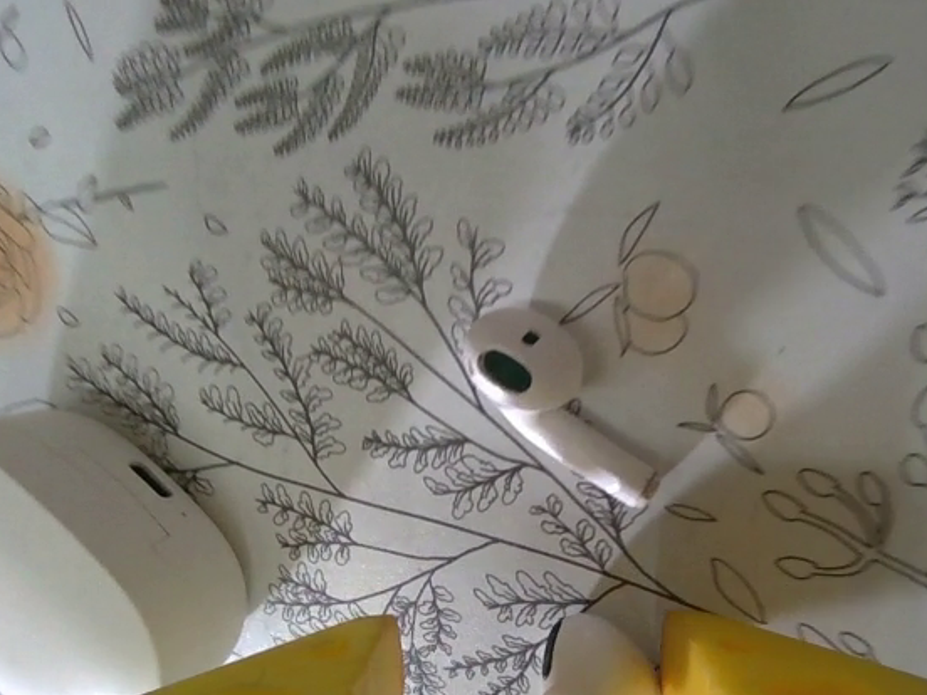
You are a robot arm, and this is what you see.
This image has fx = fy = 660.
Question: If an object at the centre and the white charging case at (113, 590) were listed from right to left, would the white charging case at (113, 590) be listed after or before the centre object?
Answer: After.

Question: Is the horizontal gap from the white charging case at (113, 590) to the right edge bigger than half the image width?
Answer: Yes.

